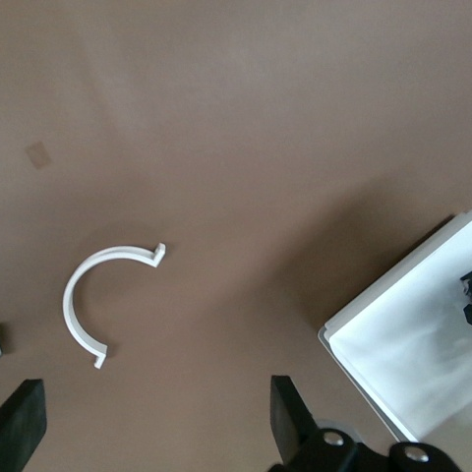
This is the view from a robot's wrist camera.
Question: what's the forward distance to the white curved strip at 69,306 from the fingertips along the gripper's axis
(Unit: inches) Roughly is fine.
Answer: The white curved strip at 69,306 is 13 inches ahead.

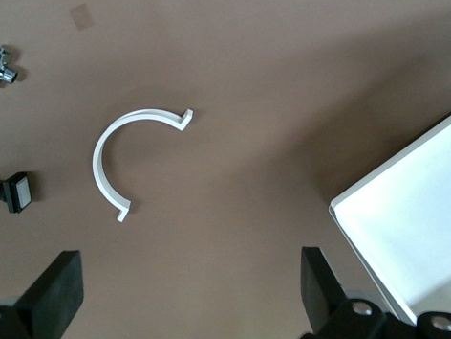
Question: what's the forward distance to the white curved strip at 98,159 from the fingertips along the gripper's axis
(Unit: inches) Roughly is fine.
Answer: The white curved strip at 98,159 is 14 inches ahead.

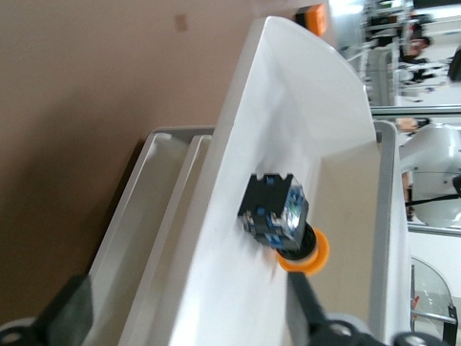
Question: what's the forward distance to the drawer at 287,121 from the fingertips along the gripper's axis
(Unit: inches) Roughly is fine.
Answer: The drawer at 287,121 is 5 inches ahead.

